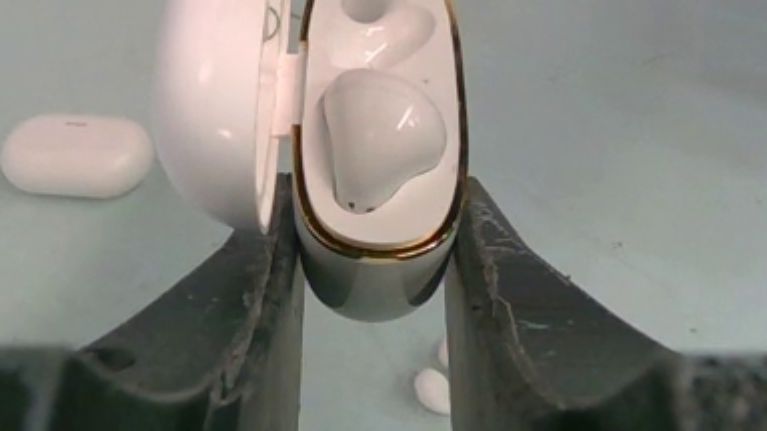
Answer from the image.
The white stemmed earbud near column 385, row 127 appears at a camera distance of 0.107 m.
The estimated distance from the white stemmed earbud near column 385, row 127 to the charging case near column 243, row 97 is 0.018 m.
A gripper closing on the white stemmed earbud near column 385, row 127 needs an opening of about 0.015 m.
